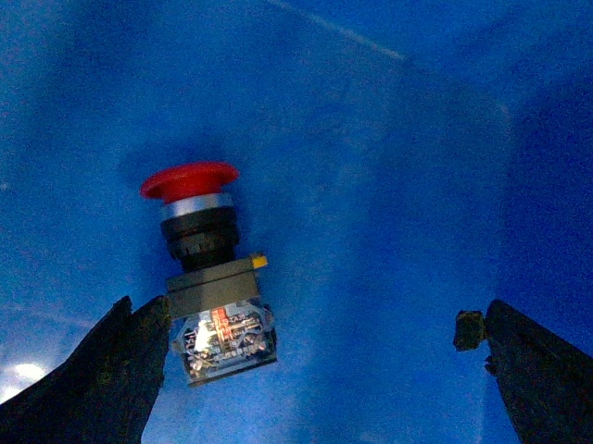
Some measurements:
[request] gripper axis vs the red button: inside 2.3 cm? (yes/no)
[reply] No.
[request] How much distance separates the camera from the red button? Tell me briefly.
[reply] Approximately 13.8 cm.
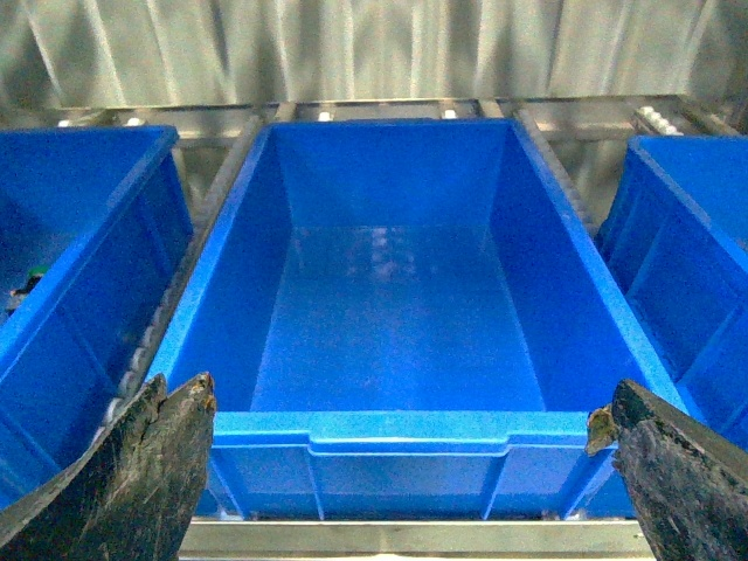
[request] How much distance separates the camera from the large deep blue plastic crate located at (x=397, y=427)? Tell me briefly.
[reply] Approximately 29.5 cm.
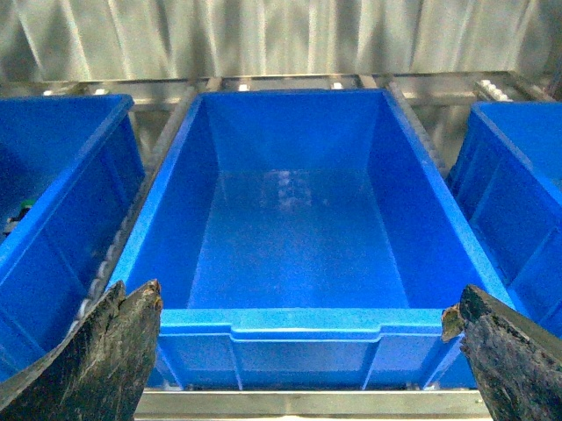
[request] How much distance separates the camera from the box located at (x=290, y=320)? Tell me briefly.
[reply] Approximately 29.6 cm.
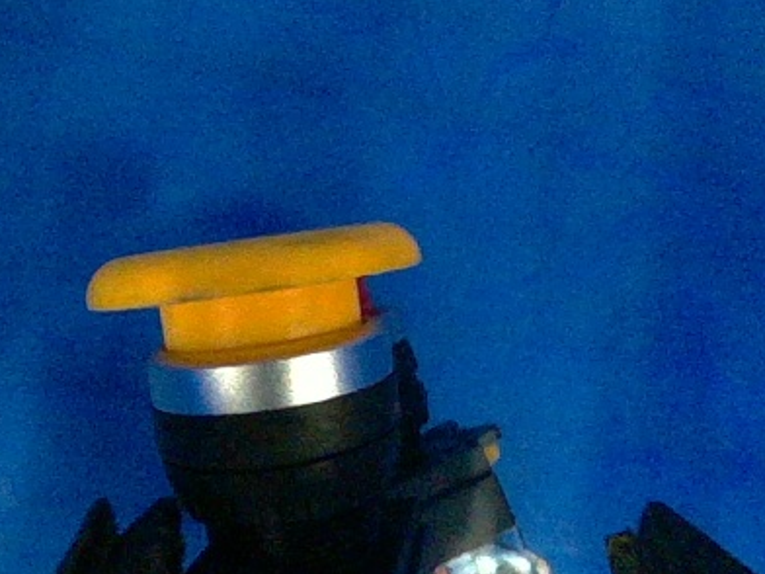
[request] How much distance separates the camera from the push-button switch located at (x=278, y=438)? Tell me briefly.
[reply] Approximately 9.0 cm.
